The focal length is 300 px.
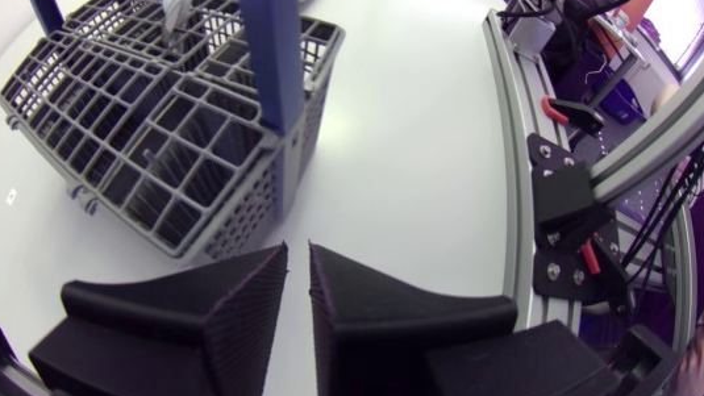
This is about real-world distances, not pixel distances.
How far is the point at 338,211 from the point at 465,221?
0.379 ft

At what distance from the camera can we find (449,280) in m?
0.233

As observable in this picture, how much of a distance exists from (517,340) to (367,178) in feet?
0.714

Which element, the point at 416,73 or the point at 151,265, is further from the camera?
the point at 416,73

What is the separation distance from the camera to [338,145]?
0.260 meters

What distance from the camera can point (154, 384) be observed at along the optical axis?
0.099 ft

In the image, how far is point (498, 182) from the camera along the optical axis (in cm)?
28.4

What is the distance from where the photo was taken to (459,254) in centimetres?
24.4

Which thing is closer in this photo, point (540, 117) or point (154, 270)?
point (154, 270)

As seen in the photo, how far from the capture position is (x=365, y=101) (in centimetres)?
28.6

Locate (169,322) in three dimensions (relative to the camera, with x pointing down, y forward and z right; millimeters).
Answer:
(19, 35, -26)

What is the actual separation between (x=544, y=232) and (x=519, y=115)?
13.5cm

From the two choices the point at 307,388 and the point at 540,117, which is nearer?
the point at 307,388

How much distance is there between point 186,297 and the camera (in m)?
0.046

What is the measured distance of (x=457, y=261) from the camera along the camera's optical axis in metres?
0.241

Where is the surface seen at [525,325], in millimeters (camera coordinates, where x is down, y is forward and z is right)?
(101, 190, 138)

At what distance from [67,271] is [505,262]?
0.389 metres
